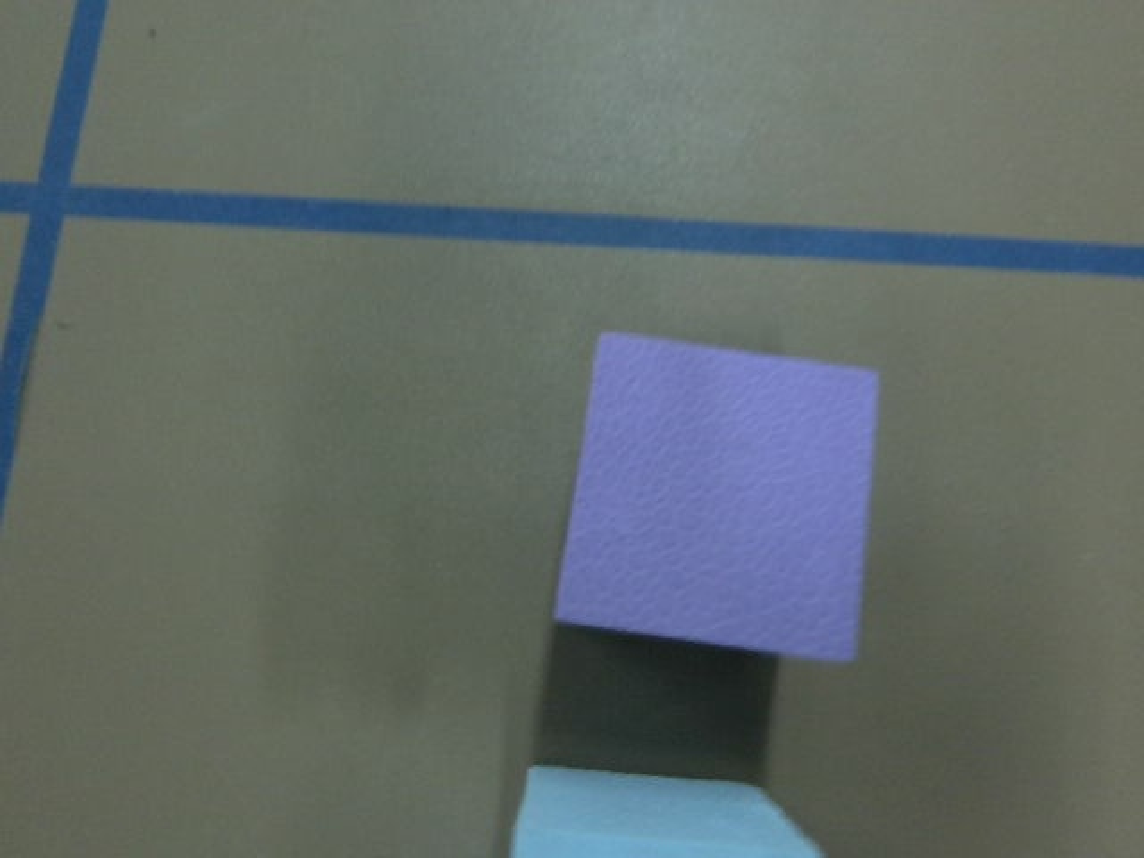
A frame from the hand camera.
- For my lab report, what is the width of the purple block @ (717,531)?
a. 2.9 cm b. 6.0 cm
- b.
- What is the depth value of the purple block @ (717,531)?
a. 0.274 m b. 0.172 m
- b.
